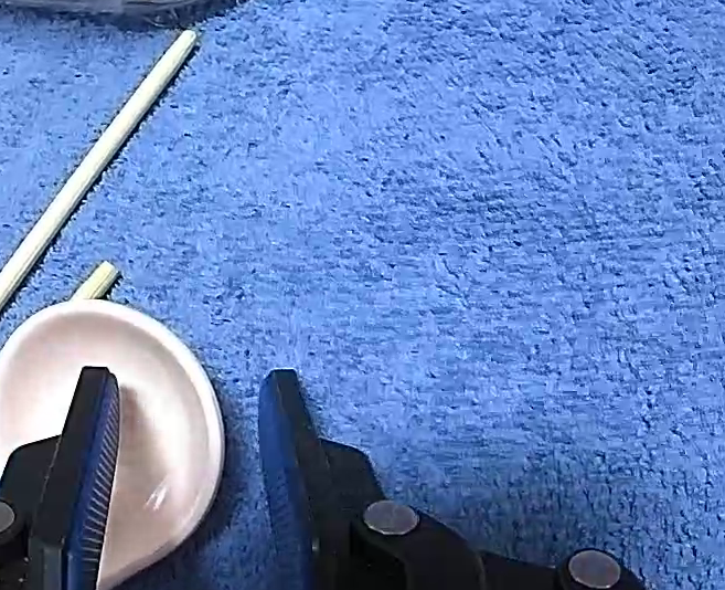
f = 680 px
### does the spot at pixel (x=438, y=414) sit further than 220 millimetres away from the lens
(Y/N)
N

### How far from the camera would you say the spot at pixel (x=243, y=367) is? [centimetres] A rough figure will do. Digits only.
14

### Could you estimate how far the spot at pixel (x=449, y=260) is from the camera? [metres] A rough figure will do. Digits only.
0.14

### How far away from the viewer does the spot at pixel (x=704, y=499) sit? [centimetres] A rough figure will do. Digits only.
11

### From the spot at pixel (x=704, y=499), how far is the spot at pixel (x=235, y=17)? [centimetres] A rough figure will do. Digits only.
16

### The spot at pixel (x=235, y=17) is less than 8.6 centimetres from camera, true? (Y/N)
N

